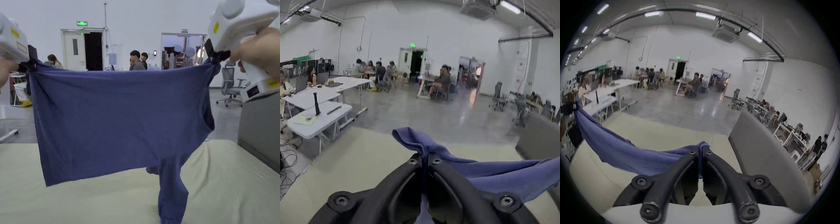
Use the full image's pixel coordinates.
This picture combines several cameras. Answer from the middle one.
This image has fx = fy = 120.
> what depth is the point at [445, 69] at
Around 376 cm
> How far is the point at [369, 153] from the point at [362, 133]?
Around 31 cm
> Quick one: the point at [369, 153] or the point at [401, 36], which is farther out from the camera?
The point at [401, 36]
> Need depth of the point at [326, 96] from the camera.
Around 118 cm
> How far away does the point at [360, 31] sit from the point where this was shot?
Around 549 cm
